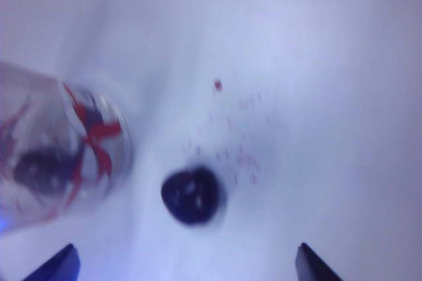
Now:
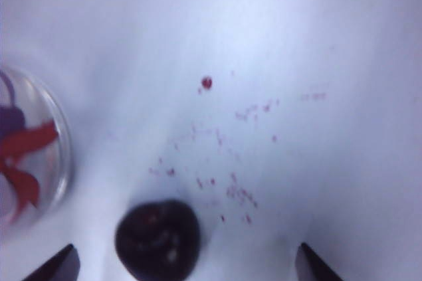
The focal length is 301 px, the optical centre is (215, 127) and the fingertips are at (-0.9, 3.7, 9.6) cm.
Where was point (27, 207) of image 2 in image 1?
[104, 175]
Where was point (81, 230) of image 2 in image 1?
[139, 195]
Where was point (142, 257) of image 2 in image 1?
[179, 200]
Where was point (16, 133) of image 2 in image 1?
[97, 125]
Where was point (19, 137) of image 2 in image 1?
[99, 128]
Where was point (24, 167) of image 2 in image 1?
[103, 147]
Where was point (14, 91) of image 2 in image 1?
[95, 102]
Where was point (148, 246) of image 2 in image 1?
[183, 193]
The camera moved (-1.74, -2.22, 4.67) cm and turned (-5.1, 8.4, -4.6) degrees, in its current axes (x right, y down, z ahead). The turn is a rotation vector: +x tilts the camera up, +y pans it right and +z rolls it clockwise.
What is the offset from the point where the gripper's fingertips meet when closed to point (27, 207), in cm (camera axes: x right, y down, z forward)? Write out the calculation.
Match in image 1: (104, 175)
Lens distortion: small
With the camera's turn undone = (104, 175) rotated by (5.1, -8.4, 4.6) degrees = (49, 139)
Disparity in y = 139 - 207 = -68 px
Pixels from centre = 139 - 127 = 12 px
Depth = (focal length * move down - pixels from centre * move ahead) / disparity = (301 * (-2.22) - 12 * 4.67) / (-68) = (-668.22 - 56.04) / (-68) = -724.26 / (-68) = 10.7 cm
Right of the camera = (x - centre x) * depth / focal length = (27 - 215) * 10.7 / 301 = -6.7 cm
Down from the camera = (y - centre y) * depth / focal length = (207 - 127) * 10.7 / 301 = 2.8 cm
From the fingertips = (right, down, depth) - fingertips = (-6.7, 2.8, 10.7) - (-0.9, 3.7, 9.6) = (-5.8, -0.9, 1.1) cm
If I closed now, would that point be between the fingertips? no
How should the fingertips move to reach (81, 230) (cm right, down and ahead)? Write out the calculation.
Match in image 1: (139, 195)
Lens distortion: small
With the camera's turn undone = (139, 195) rotated by (5.1, -8.4, 4.6) degrees = (87, 162)
Disparity in y = 162 - 230 = -68 px
Pixels from centre = 162 - 127 = 35 px
Depth = (focal length * move down - pixels from centre * move ahead) / disparity = (301 * (-2.22) - 35 * 4.67) / (-68) = (-668.22 - 163.45) / (-68) = -831.67 / (-68) = 12.2 cm
Right of the camera = (x - centre x) * depth / focal length = (81 - 215) * 12.2 / 301 = -5.4 cm
Down from the camera = (y - centre y) * depth / focal length = (230 - 127) * 12.2 / 301 = 4.2 cm
From the fingertips = (right, down, depth) - fingertips = (-5.4, 4.2, 12.2) - (-0.9, 3.7, 9.6) = (-4.5, 0.5, 2.6) cm
If I closed now, would that point be between the fingertips? no
